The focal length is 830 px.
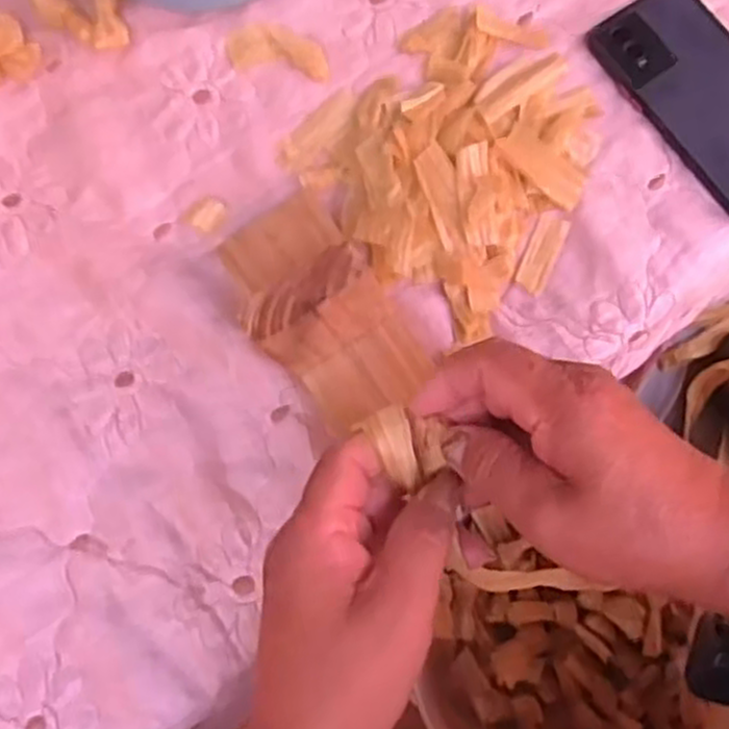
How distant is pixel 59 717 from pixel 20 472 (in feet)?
0.454

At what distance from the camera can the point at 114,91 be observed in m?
0.575

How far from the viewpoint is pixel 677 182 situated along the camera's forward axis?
493 millimetres

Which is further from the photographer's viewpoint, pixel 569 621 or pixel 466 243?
pixel 569 621

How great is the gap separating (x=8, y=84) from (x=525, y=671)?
0.533 meters

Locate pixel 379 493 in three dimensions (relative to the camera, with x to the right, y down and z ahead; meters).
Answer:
(0.009, 0.055, 0.360)

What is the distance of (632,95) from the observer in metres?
0.504

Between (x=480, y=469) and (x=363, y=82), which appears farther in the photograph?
(x=363, y=82)

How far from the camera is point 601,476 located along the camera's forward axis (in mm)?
291

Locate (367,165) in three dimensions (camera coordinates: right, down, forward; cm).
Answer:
(0.5, -12.0, 50.5)

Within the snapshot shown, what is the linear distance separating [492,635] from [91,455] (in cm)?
30.0

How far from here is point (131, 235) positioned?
1.794 feet

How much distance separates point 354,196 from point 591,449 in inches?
10.47

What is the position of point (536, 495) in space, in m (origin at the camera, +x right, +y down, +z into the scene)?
(0.066, 0.049, 0.304)

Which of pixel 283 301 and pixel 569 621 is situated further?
pixel 569 621

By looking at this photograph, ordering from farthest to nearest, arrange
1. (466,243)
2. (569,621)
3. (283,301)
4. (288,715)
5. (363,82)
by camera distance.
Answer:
1. (569,621)
2. (363,82)
3. (466,243)
4. (283,301)
5. (288,715)

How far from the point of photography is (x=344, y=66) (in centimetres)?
54.6

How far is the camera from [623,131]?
50.2cm

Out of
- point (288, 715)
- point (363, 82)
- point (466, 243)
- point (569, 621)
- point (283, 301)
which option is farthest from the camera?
point (569, 621)

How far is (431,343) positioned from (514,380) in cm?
19.4

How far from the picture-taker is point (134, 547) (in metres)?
0.499

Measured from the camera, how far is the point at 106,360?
20.94 inches

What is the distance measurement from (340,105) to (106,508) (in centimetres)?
28.0
